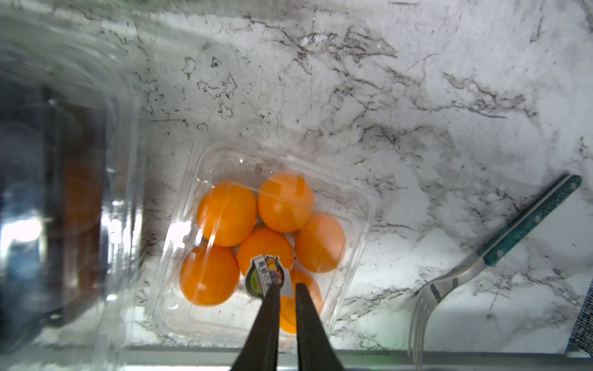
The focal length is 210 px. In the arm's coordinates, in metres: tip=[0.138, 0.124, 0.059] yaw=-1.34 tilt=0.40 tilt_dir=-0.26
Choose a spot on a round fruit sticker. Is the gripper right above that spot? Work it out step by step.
Round fruit sticker: at (265, 276)
Going straight down, the gripper lands at: (282, 271)
Gap right in the image ≈ -0.009 m
Gap up in the image ≈ -0.001 m
Image right, in the arm's axes = (cos(yaw), sin(yaw)) = (cos(-1.34), sin(-1.34)) = (0.229, -0.973)
Image up, in the arm's axes = (-sin(yaw), cos(yaw)) = (0.973, 0.229)
Move = gap right × image right + gap up × image up = -0.009 × (0.229, -0.973) + (-0.001) × (0.973, 0.229) = (-0.003, 0.009) m
Goal = tip + move = (0.138, 0.124) + (-0.003, 0.009) = (0.135, 0.133) m
Length of the move = √((-0.003)² + 0.009²) = 0.009 m
Lined up (within 0.02 m)? 0.009 < 0.02, so yes
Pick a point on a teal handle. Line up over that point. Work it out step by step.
Teal handle: at (518, 230)
Going straight down, the gripper lands at: (282, 271)
Gap right in the image ≈ 0.215 m
Gap up in the image ≈ 0.001 m
Image right, in the arm's axes = (cos(yaw), sin(yaw)) = (cos(-1.34), sin(-1.34)) = (0.229, -0.973)
Image up, in the arm's axes = (-sin(yaw), cos(yaw)) = (0.973, 0.229)
Move = gap right × image right + gap up × image up = 0.215 × (0.229, -0.973) + 0.001 × (0.973, 0.229) = (0.050, -0.209) m
Goal = tip + move = (0.138, 0.124) + (0.050, -0.209) = (0.188, -0.085) m
Length of the move = √(0.050² + (-0.209)²) = 0.215 m
Lined up before moving (within 0.02 m)? 0.215 ≥ 0.02, so no
